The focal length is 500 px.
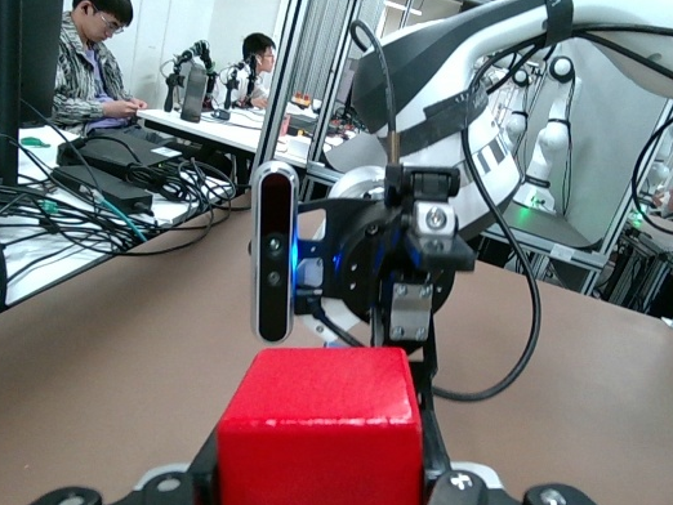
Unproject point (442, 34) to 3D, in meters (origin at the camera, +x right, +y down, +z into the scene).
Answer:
(0.092, -0.189, 0.425)

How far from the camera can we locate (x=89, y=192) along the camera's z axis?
83.3cm

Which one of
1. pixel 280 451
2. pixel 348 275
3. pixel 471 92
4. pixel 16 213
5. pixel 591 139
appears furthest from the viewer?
pixel 591 139

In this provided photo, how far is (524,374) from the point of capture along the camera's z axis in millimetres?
797

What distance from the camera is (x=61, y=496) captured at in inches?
4.28

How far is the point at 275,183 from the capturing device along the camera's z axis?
0.260 metres

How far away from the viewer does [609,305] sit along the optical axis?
1303 millimetres

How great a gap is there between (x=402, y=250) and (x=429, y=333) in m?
0.076

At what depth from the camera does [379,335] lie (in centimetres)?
32.4

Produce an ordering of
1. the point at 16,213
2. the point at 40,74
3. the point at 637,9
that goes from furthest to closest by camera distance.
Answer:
1. the point at 40,74
2. the point at 16,213
3. the point at 637,9

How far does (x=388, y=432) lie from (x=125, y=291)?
659mm

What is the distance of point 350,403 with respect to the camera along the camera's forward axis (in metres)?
0.127

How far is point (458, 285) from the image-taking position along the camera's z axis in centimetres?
111.5

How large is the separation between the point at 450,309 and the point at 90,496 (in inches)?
35.50

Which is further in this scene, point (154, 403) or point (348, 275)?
point (154, 403)

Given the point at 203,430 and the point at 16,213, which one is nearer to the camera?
the point at 203,430

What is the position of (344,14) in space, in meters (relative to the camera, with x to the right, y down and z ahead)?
(0.033, -0.917, 1.912)

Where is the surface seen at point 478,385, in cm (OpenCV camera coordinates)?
(20.8, 19.5, 72.2)

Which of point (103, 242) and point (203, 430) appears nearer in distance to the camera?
point (203, 430)

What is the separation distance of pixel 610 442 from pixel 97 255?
2.612 feet

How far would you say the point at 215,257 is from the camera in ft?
2.934

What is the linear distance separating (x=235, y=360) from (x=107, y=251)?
32.0 cm

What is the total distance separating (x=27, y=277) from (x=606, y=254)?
202.5 centimetres
